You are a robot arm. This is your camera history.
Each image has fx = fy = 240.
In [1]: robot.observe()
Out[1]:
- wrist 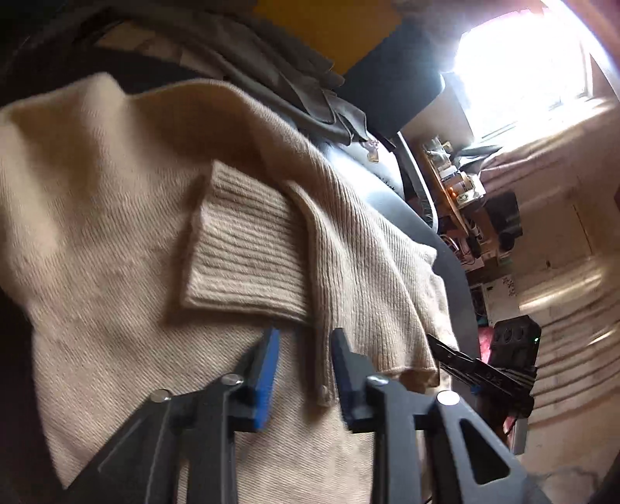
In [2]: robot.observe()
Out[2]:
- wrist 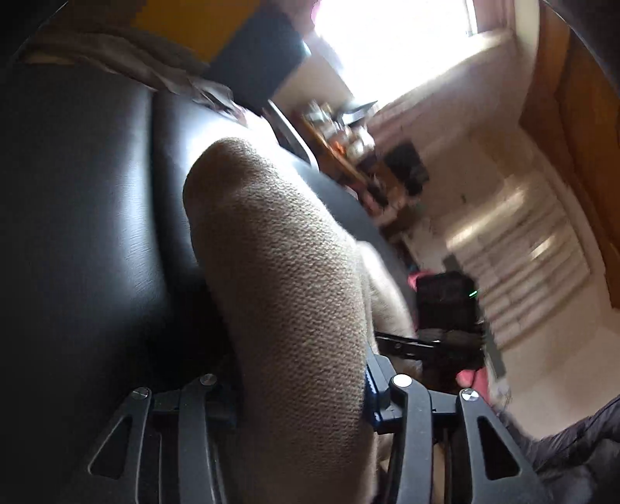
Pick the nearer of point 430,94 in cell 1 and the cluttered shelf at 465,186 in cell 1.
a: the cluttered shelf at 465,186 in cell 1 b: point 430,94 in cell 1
b
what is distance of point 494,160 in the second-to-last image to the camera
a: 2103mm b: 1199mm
b
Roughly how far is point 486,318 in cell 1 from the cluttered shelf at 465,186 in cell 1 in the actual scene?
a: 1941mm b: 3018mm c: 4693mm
a
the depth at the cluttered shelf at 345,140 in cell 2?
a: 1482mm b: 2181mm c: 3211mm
a
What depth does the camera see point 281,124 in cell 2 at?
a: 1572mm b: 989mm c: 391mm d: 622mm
b
